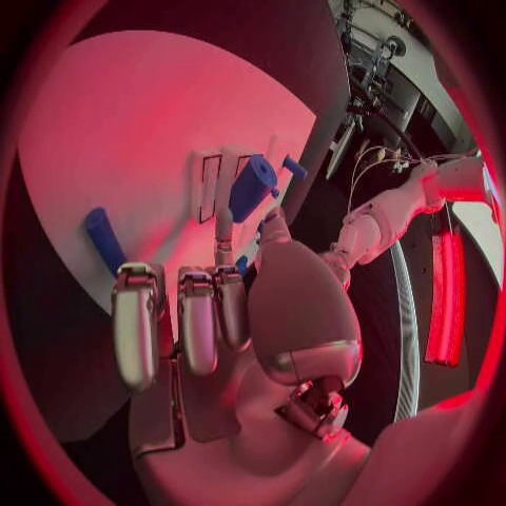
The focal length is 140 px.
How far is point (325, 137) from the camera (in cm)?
36.7
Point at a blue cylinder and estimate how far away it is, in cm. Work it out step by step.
Pixel: (257, 179)
Opposite edges: (237, 178), (260, 201)
Span in pixels = √((260 - 237)² + (201 - 178)²) = 33 px
True span ≈ 2.9 cm
Depth = focal length × true span / span in pixels = 140 × 2.9 / 33 = 12.3 cm
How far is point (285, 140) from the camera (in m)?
0.192
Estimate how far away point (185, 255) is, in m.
0.161
